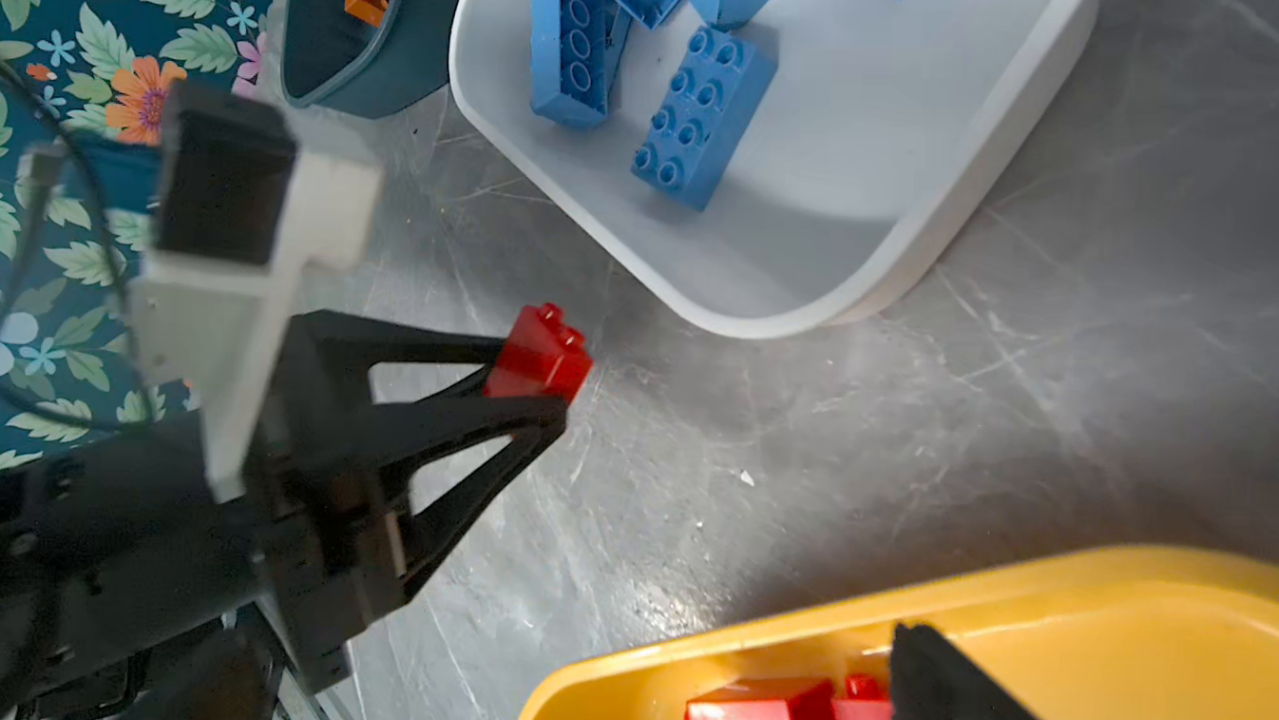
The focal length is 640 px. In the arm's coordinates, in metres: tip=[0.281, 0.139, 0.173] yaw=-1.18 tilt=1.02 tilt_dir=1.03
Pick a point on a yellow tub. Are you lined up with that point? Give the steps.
Yellow tub: at (1226, 680)
Going straight down, the gripper lands at: (907, 567)
Offset right in the image ≈ 0.070 m
Offset up in the image ≈ -0.020 m
Image right, in the arm's axes = (cos(yaw), sin(yaw)) = (cos(-1.18), sin(-1.18)) = (0.381, -0.925)
Image up, in the arm's axes = (-sin(yaw), cos(yaw)) = (0.925, 0.381)
Move = offset right × image right + offset up × image up = 0.070 × (0.381, -0.925) + (-0.020) × (0.925, 0.381) = (0.008, -0.072) m
Goal = tip + move = (0.281, 0.139) + (0.008, -0.072) = (0.289, 0.067) m
Length of the move = √(0.008² + (-0.072)²) = 0.072 m
Lined up (within 0.02 m)? 0.072 ≥ 0.02, so no
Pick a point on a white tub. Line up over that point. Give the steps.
White tub: at (909, 93)
Going straight down, the gripper lands at: (907, 567)
Offset right in the image ≈ 0.025 m
Offset up in the image ≈ 0.149 m
Image right, in the arm's axes = (cos(yaw), sin(yaw)) = (cos(-1.18), sin(-1.18)) = (0.381, -0.925)
Image up, in the arm's axes = (-sin(yaw), cos(yaw)) = (0.925, 0.381)
Move = offset right × image right + offset up × image up = 0.025 × (0.381, -0.925) + 0.149 × (0.925, 0.381) = (0.147, 0.034) m
Goal = tip + move = (0.281, 0.139) + (0.147, 0.034) = (0.428, 0.173) m
Length of the move = √(0.147² + 0.034²) = 0.151 m
Lined up before the move (within 0.02 m)? 0.151 ≥ 0.02, so no
